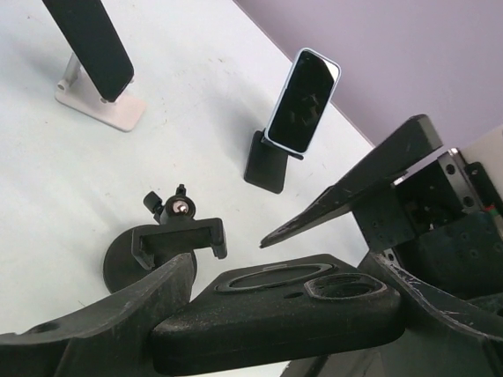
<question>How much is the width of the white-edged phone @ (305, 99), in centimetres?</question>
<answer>7.0 centimetres</answer>
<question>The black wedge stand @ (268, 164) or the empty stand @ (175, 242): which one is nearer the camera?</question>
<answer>the empty stand</answer>
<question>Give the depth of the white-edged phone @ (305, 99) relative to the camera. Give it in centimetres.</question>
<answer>52.6 centimetres</answer>
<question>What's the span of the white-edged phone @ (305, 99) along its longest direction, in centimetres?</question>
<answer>14.9 centimetres</answer>
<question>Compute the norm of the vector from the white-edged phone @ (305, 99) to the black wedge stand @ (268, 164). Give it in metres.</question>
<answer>0.131 metres</answer>
